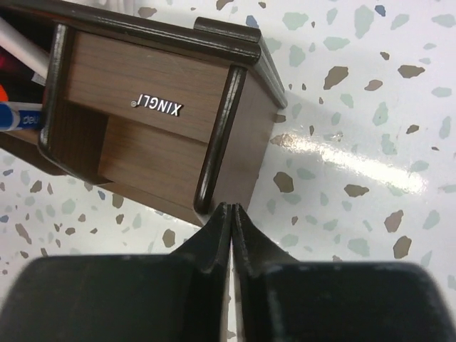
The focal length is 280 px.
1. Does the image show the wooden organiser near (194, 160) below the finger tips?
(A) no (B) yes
(A) no
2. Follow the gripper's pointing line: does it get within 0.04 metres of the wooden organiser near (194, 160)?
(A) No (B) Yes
(B) Yes
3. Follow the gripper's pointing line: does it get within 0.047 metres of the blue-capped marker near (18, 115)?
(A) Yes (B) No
(B) No
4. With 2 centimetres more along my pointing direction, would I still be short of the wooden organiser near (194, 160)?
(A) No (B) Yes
(B) Yes
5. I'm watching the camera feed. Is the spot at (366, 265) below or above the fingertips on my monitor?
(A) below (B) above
(A) below
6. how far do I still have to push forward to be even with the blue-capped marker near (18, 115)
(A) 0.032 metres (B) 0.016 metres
(A) 0.032 metres
